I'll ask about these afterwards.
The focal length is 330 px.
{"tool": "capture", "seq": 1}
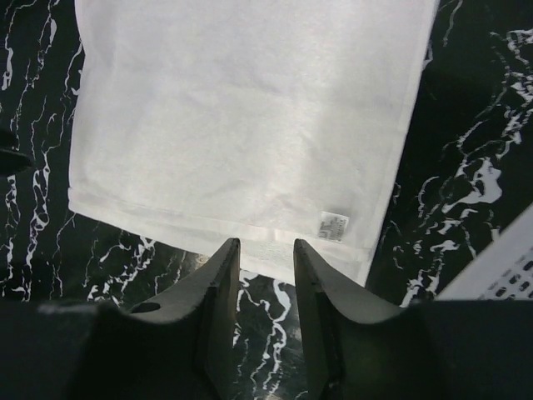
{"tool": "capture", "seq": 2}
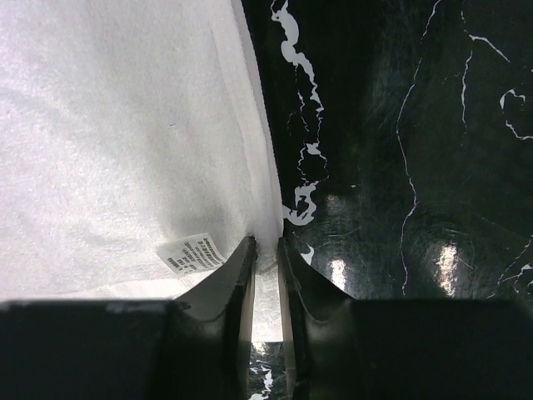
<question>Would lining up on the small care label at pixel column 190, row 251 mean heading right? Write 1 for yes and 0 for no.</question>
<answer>0</answer>
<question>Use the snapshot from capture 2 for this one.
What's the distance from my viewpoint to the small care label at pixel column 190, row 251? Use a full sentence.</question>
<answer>The distance between the lens and the small care label at pixel column 190, row 251 is 6.3 in.</answer>
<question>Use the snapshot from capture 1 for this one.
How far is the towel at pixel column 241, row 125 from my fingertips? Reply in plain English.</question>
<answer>Distance from the fingertips to the towel at pixel column 241, row 125: 8.3 in.</answer>
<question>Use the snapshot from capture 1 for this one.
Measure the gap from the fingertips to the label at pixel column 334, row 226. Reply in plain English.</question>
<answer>Distance from the fingertips to the label at pixel column 334, row 226: 7.3 in.</answer>
